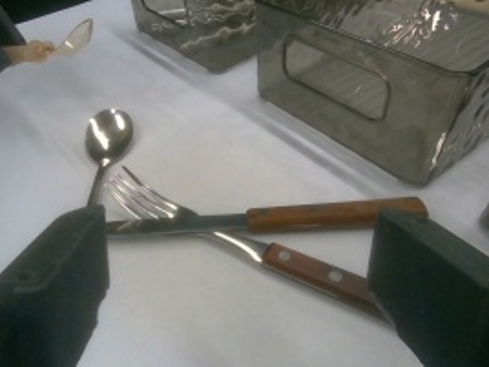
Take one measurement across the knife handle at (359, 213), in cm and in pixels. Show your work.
Physical size ~ 9.6 cm
Edges: (249, 222), (426, 209)
Size in pixels = sqrt((426 - 249)**2 + (222 - 209)**2) = 177 px
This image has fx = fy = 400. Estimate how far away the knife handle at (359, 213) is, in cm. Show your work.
Depth = focal length * physical size / size in pixels = 400 * 9.6 / 177 = 21.7 cm
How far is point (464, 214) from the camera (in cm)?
22.2
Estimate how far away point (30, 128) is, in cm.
32.6
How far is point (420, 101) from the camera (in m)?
0.204
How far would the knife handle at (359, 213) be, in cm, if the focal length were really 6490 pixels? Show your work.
Depth = focal length * physical size / size in pixels = 6490 * 9.6 / 177 = 352.0 cm
